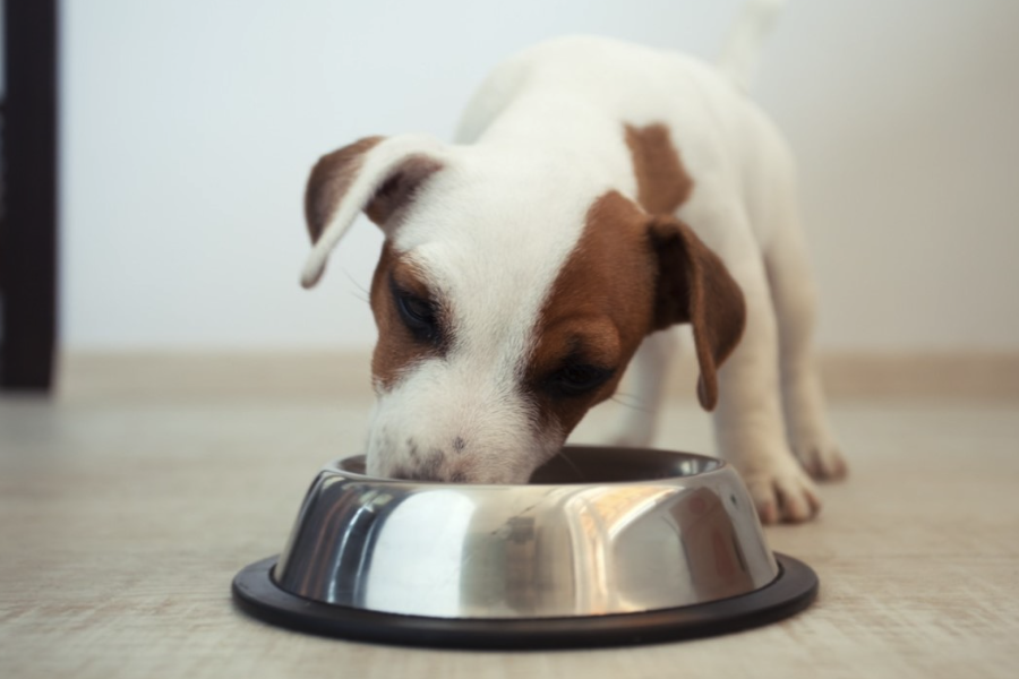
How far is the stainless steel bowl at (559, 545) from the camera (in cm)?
36.0
